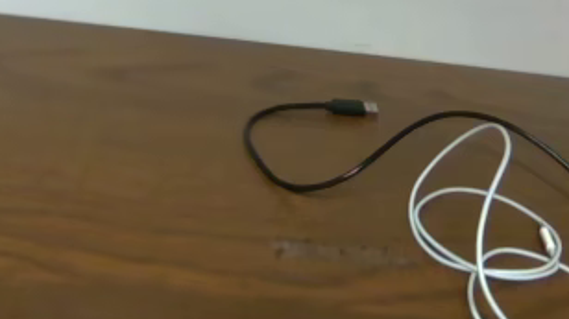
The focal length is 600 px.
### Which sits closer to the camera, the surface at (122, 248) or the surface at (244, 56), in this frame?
surface at (122, 248)

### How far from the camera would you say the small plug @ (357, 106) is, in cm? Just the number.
49.7

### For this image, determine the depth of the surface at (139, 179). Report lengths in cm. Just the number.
39.2

